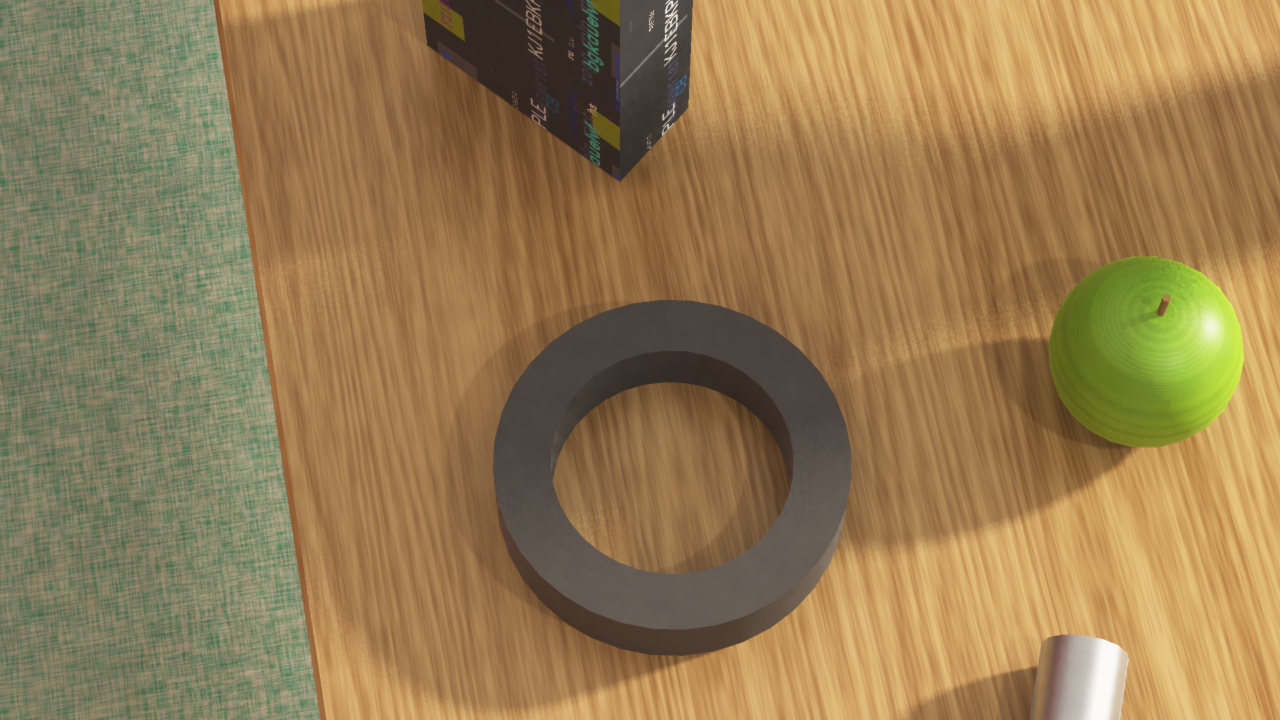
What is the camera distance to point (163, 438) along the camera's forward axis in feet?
5.477

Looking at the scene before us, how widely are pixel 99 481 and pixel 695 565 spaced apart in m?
0.840

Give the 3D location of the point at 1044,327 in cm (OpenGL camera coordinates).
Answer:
(13.3, 1.1, -92.5)

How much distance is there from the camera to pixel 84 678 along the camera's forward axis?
160.5 cm

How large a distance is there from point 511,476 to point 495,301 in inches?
3.04

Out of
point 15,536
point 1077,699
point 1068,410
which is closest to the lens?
point 1077,699

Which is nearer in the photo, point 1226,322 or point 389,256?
point 1226,322

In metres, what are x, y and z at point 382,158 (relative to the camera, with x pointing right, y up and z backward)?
(-0.087, 0.068, -0.950)

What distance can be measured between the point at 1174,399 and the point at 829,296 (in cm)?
12.5

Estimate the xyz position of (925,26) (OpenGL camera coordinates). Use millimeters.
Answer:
(99, 116, -974)

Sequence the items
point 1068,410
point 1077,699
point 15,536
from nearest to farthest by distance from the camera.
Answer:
point 1077,699, point 1068,410, point 15,536

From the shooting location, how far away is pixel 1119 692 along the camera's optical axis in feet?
2.789

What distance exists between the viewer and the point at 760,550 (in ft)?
2.837

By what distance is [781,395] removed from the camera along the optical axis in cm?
88.7

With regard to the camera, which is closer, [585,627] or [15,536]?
[585,627]

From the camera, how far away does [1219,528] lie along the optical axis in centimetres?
89.5

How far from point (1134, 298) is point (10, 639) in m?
0.925

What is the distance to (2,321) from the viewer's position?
170.2 centimetres

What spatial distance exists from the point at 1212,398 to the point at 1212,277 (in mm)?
76

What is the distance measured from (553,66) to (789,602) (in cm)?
19.1

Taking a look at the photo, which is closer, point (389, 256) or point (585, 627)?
point (585, 627)

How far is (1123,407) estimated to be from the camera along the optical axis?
2.846 feet

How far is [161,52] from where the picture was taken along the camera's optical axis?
1.784m
